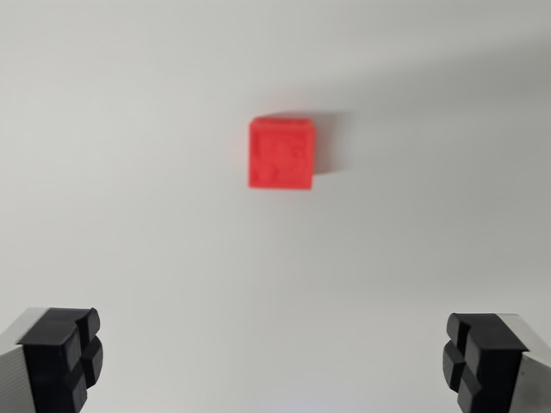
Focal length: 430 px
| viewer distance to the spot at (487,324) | 10.6cm. |
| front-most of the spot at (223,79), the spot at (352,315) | The spot at (223,79). |
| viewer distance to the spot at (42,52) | 38.4cm. |
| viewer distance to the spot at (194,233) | 43.0cm. |
